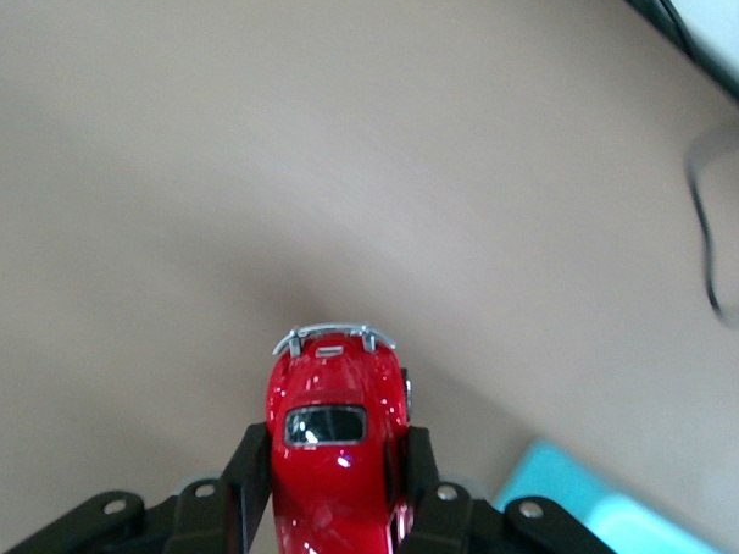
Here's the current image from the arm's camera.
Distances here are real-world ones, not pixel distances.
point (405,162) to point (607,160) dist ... 0.146 metres
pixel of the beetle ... (333,446)
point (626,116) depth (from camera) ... 0.334 metres
